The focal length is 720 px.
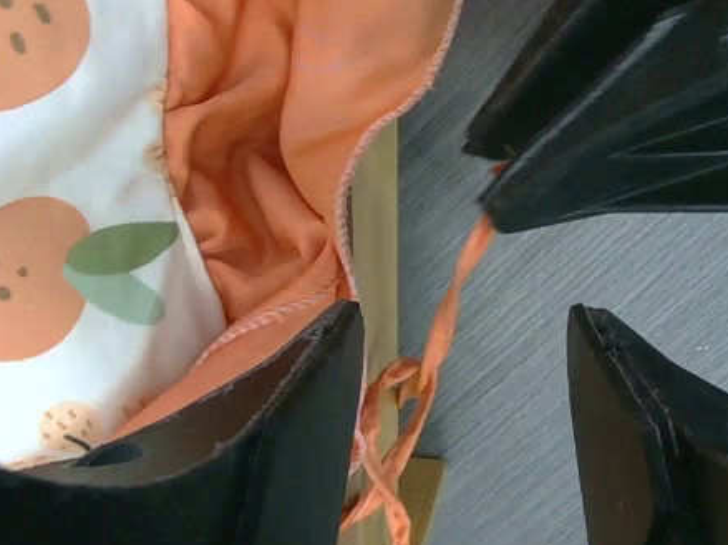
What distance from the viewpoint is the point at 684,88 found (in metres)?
0.116

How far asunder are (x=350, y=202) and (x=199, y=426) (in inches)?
4.31

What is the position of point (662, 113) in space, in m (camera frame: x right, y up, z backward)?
(0.055, 0.029, -0.124)

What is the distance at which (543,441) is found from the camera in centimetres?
32.5

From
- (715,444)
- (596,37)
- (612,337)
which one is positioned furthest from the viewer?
(596,37)

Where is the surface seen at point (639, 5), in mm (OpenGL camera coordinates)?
(59, 57, -143)

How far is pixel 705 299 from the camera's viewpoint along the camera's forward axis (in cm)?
28.2

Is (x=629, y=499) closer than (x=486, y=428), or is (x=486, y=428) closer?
(x=629, y=499)

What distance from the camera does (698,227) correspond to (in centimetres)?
27.2

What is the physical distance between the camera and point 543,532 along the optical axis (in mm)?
343

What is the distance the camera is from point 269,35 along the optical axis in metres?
0.187

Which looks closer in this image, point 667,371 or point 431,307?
point 667,371

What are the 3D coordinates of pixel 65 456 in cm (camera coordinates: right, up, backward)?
(-7.0, -4.4, -18.9)

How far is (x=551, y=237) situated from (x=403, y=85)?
13.5cm

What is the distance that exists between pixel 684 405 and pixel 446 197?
21.4 cm

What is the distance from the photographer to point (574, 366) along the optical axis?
0.460 ft

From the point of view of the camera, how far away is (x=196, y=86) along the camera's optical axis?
178 millimetres

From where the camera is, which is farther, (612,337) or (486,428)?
(486,428)

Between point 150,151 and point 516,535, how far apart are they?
261 millimetres

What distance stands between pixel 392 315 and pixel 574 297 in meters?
0.091

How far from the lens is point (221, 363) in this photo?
17.8 centimetres

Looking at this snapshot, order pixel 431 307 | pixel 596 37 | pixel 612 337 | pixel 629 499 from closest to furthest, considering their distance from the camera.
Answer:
pixel 629 499 < pixel 612 337 < pixel 596 37 < pixel 431 307
